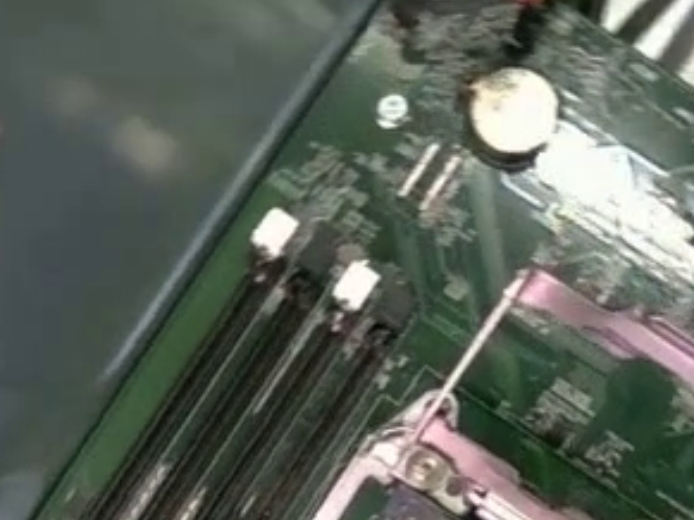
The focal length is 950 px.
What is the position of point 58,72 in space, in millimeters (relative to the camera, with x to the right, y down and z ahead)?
(-36, -23, 128)

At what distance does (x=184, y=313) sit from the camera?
0.220 metres

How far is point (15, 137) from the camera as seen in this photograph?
0.126 metres

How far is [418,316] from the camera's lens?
0.715ft

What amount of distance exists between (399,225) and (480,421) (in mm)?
49

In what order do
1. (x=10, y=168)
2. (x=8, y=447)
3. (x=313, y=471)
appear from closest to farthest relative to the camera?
(x=10, y=168)
(x=8, y=447)
(x=313, y=471)

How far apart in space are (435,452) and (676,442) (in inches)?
2.22

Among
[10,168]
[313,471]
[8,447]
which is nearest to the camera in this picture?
[10,168]

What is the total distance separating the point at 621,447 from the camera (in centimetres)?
21.0

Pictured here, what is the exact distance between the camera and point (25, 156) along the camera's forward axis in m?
0.131

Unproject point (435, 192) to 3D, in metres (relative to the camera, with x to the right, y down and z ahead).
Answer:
(0.021, -0.015, 0.223)

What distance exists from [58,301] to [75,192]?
2.6cm

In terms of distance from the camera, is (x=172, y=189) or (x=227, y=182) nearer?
(x=172, y=189)

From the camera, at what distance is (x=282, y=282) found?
21.5 centimetres

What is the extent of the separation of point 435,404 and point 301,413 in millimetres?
30

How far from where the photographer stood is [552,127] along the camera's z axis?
8.58 inches

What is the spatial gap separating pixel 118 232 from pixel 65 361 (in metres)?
0.030

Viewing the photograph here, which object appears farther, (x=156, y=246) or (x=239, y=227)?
(x=239, y=227)

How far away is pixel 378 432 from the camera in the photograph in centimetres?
20.8

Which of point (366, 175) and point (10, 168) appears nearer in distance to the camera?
point (10, 168)

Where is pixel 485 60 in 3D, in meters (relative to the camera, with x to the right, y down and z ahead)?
(0.033, -0.046, 0.227)

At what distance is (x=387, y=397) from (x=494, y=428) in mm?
26

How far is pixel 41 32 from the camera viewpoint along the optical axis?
0.389ft
